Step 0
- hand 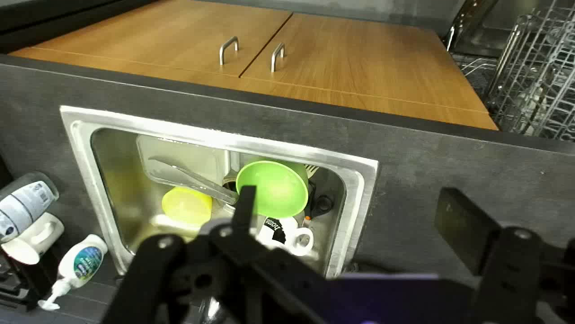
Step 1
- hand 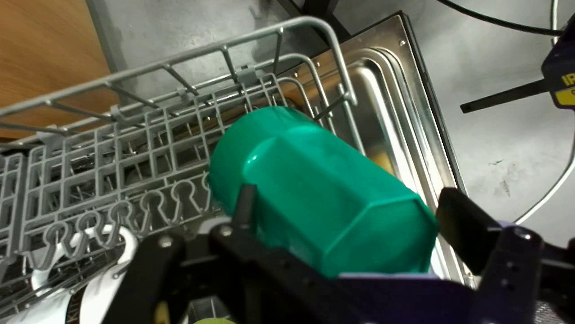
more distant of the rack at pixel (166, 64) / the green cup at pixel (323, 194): the rack
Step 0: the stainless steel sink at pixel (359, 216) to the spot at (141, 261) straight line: 503 millimetres
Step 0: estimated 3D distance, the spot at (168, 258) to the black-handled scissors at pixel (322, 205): 634 millimetres
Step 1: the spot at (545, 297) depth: 114 millimetres
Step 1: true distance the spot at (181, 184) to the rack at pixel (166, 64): 73 millimetres
